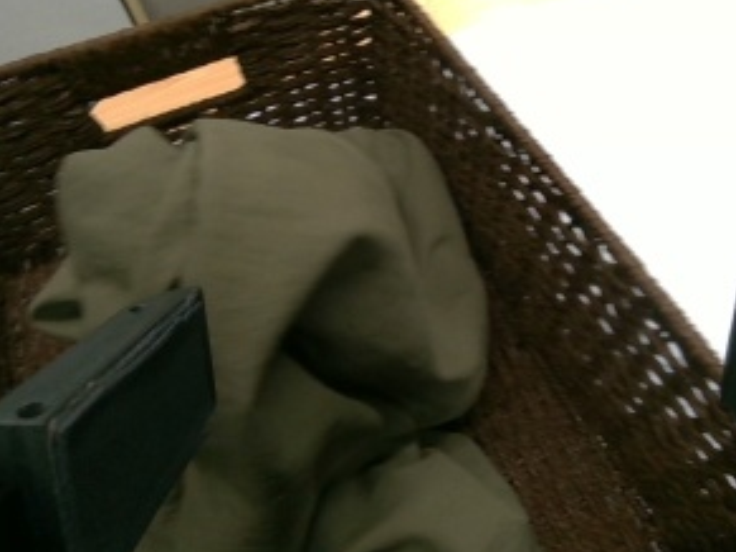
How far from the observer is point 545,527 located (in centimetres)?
23.8

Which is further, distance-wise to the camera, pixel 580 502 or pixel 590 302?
pixel 580 502

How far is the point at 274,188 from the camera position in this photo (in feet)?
0.452

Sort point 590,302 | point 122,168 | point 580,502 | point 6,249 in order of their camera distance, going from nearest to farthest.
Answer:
point 122,168
point 590,302
point 580,502
point 6,249

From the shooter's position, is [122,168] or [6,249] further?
[6,249]

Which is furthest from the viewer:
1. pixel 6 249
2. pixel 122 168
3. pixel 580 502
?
pixel 6 249

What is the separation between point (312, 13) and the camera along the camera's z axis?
29.5 cm

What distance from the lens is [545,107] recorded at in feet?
1.260

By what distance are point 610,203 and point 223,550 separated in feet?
0.951

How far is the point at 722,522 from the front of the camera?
0.598ft

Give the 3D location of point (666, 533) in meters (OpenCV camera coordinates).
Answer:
(0.126, 0.108, 0.221)

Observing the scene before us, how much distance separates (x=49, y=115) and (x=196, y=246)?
0.207 m

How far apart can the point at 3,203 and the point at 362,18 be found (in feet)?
0.717

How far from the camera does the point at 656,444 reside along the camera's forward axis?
0.663ft

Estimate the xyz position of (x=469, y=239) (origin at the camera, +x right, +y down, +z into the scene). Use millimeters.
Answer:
(57, -21, 303)

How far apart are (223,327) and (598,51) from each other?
40.4cm

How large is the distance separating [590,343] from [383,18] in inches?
7.88

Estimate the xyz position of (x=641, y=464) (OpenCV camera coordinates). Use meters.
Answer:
(0.113, 0.078, 0.219)

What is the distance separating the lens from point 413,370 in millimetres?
178

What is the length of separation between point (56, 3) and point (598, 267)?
4.554 ft

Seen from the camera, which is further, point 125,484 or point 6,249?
point 6,249

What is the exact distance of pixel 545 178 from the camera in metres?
0.209

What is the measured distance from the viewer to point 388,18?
288mm
